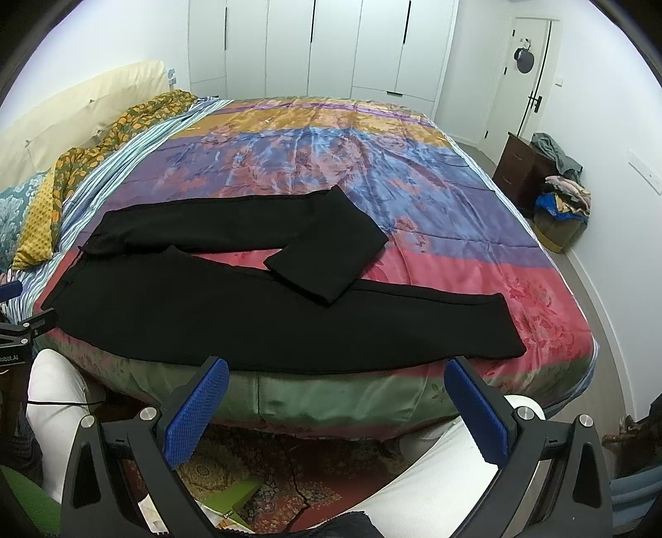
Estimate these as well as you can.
Input: How far off is the spot at pixel 147,413 from the spot at pixel 409,86?
A. 2.60 m
B. 4.33 m
Output: A
Input: How far off is the spot at pixel 306,306 from the bed at 331,397?
A. 0.12 m
B. 0.06 m
C. 0.24 m
D. 0.47 m
Output: A
Input: How far off is the slick quilt at 413,173 from the spot at pixel 358,124?
A. 0.29 m
B. 0.17 m
C. 0.47 m
Output: C
Input: How far off is the spot at pixel 377,67 from the spot at pixel 176,268?
A. 0.54 m
B. 2.33 m
C. 1.13 m
D. 4.81 m
Output: B
Input: I want to know how far the slick quilt at 413,173 is from the camera.
A. 0.65 m
B. 0.45 m
Output: A
Input: Are the camera and the spot at pixel 193,152 separated by more than 1.6 m?
A. Yes
B. No
Output: B
Input: In terms of distance from the camera, by what margin does the spot at pixel 409,86 exceed the bed at 331,397?
A. 1.45 m
B. 6.29 m
C. 3.86 m
D. 2.36 m
Output: A
